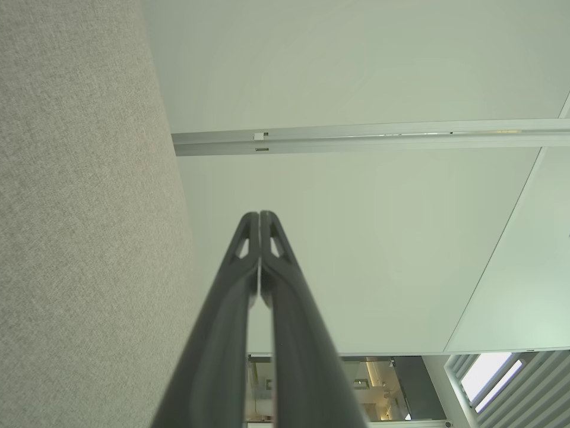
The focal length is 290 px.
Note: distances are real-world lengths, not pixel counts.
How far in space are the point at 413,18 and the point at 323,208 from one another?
50.2 centimetres

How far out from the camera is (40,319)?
16.0 cm

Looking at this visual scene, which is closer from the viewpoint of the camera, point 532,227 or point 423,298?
point 532,227

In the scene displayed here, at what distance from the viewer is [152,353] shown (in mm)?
309

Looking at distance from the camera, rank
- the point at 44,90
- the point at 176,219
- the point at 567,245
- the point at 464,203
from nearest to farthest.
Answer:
the point at 44,90, the point at 176,219, the point at 464,203, the point at 567,245

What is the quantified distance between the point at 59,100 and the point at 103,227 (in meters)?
0.10

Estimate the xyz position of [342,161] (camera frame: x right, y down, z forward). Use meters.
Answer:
(0.154, -0.143, 0.795)

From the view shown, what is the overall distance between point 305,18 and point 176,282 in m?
0.58

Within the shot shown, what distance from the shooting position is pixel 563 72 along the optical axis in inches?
27.39

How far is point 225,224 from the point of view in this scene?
902 millimetres

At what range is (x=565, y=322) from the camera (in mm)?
1180

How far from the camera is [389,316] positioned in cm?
116.8

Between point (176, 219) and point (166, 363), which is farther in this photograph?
point (176, 219)

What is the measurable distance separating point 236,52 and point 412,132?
46.8 cm

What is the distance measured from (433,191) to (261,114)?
1.734ft

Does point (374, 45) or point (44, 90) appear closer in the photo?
point (44, 90)

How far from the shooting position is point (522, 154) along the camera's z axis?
80.2 cm

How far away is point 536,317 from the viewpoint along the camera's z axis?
1.16 metres

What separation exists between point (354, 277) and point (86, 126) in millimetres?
978

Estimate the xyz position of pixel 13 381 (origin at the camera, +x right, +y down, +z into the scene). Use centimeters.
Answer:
(-15.2, 9.5, 14.2)

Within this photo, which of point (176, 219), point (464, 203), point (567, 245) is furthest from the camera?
point (567, 245)

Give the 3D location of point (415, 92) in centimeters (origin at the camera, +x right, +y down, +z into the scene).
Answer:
(30.5, -28.6, 69.8)

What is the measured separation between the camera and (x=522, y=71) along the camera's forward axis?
687 millimetres
